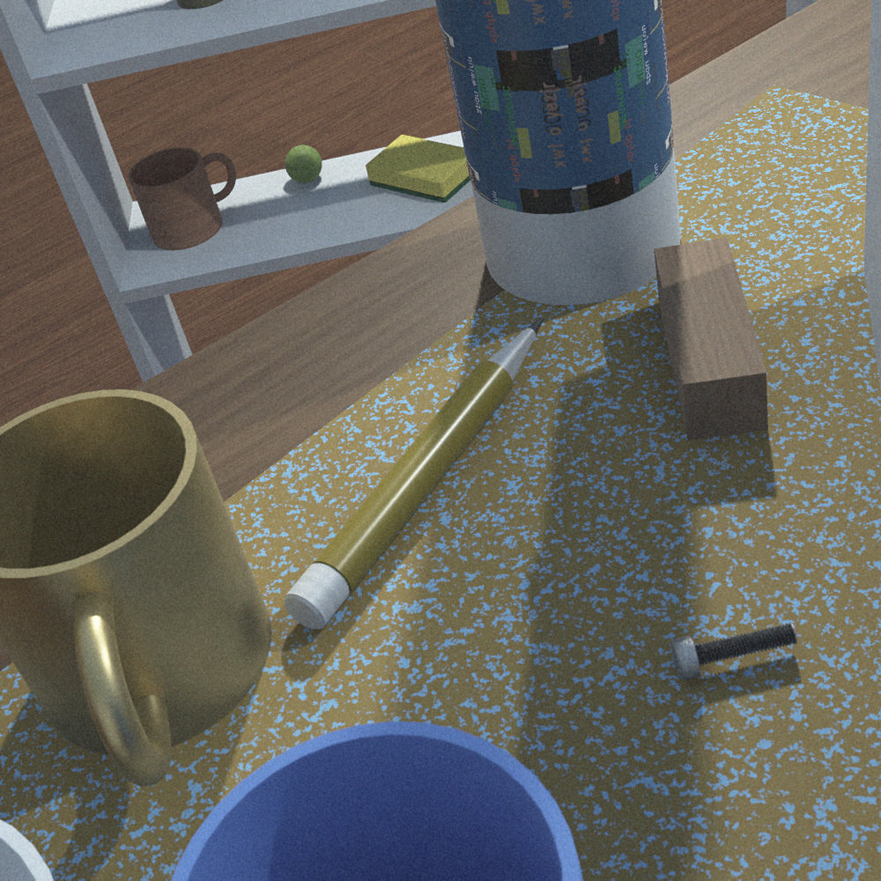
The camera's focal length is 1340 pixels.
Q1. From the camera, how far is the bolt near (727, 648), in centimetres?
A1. 36.0cm

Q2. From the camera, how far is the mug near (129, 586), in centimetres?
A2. 34.1cm

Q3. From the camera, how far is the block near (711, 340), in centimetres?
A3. 43.1cm

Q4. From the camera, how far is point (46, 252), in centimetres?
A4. 218.0cm

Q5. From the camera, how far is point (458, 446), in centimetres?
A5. 43.9cm

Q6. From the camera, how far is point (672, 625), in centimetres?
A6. 37.9cm

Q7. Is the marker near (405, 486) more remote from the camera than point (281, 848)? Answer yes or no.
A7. yes

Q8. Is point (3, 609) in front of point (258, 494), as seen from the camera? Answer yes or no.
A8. yes

